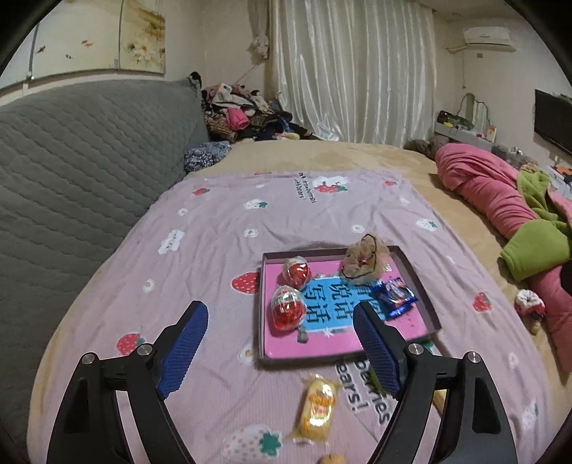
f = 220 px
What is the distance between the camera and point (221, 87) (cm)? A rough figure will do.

Around 153 cm.

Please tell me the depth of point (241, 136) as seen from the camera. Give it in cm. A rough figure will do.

Approximately 159 cm.

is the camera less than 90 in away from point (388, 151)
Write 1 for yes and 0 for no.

1

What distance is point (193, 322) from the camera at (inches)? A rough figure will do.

About 4 in from the camera.

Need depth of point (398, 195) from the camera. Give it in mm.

About 704 mm from the camera.

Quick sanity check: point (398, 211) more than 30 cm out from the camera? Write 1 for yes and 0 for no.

1

